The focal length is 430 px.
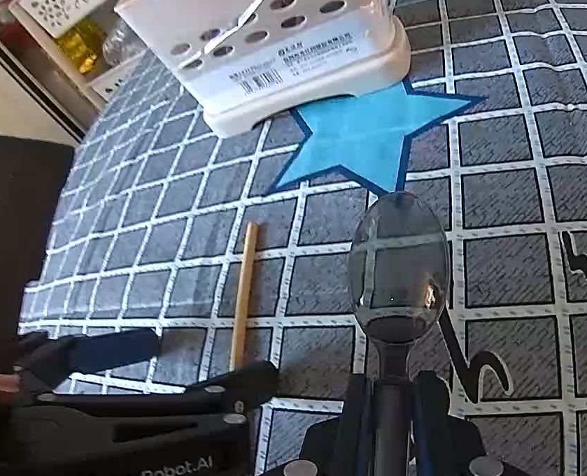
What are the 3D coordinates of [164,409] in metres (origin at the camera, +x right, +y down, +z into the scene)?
(-0.045, 0.055, 0.132)

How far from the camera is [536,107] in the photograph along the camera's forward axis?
20.1cm

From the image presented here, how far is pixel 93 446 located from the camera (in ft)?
0.321

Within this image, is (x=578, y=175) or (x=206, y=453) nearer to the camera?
(x=206, y=453)

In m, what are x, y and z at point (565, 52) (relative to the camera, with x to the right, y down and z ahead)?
(0.162, -0.123, 0.213)

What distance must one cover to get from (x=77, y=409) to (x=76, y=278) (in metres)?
0.239

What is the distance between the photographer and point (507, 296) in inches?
6.25

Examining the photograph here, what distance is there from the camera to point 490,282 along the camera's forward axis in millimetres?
166

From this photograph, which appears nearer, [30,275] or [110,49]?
[30,275]

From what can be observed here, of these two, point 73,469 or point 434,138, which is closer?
point 73,469

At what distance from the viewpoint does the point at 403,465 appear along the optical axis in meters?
0.101

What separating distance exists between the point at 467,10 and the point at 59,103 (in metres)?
1.006

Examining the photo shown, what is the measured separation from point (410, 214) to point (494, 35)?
198 mm

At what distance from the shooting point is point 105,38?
1.008m

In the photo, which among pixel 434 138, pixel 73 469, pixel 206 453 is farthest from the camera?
pixel 434 138

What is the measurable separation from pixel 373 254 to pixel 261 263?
0.353 feet

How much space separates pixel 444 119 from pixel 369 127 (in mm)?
46

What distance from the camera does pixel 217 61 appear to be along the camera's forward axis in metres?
0.264

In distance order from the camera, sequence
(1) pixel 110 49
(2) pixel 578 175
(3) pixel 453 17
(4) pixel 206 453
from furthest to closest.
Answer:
(1) pixel 110 49
(3) pixel 453 17
(2) pixel 578 175
(4) pixel 206 453

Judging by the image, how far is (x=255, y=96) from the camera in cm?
28.7

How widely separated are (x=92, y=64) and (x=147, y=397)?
3.608ft

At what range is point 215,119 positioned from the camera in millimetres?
309

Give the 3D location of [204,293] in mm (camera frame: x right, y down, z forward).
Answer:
(-52, 31, 243)
